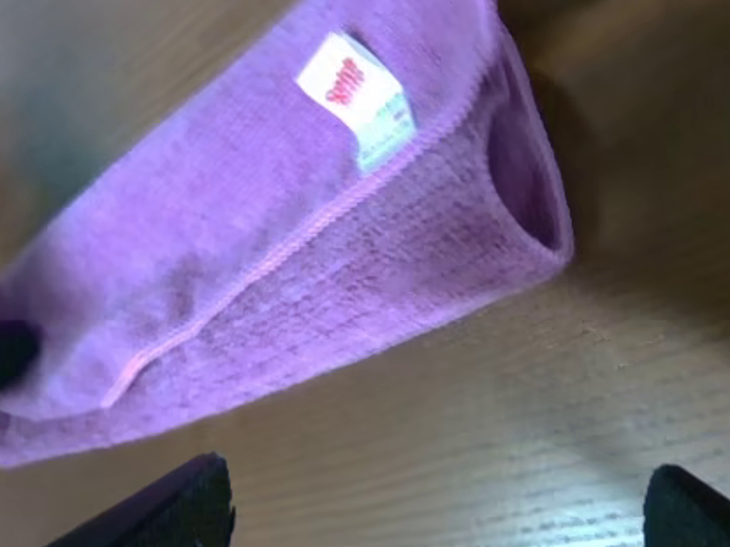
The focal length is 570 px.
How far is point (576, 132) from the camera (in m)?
0.158
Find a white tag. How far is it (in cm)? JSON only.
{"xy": [345, 80], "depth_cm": 16.1}
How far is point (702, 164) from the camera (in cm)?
14.2
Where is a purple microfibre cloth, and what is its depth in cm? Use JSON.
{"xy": [240, 264], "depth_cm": 18.8}
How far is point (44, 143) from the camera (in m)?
0.291
